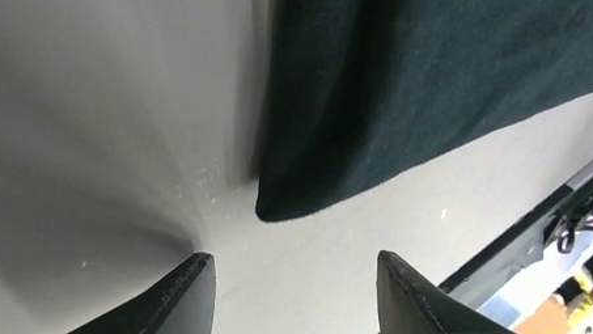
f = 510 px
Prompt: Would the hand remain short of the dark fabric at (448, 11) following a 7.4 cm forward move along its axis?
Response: Nope.

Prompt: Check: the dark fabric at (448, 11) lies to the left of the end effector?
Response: Nope.

